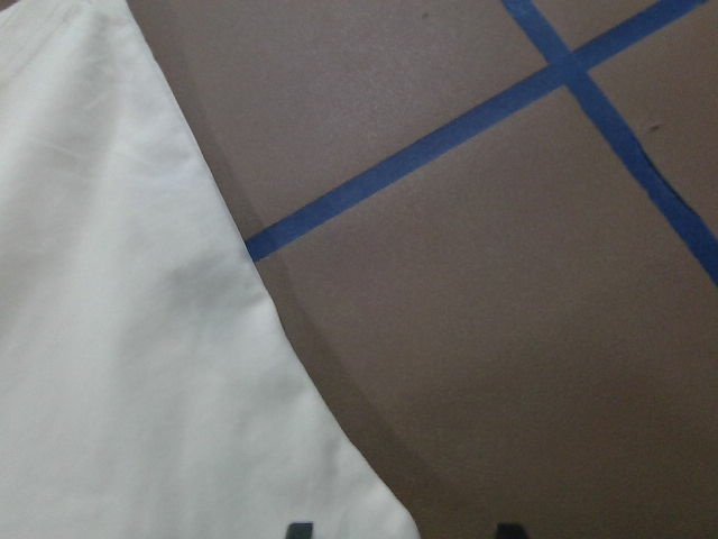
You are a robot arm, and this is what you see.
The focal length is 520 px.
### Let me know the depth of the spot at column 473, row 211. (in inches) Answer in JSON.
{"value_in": 7.6}

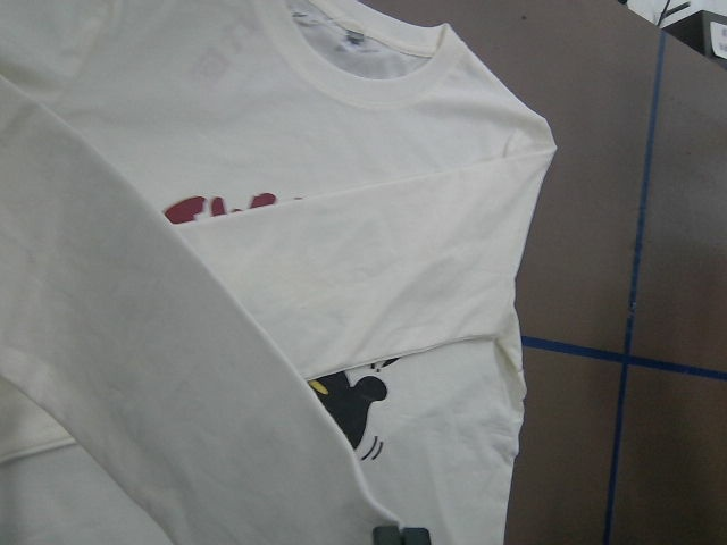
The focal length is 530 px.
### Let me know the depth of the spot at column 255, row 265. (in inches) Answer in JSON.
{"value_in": 15.8}

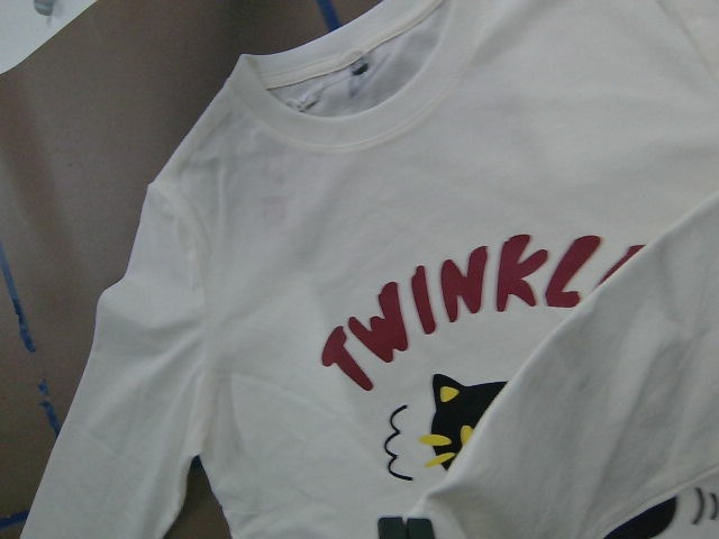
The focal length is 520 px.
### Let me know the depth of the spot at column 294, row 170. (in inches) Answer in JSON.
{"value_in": 15.2}

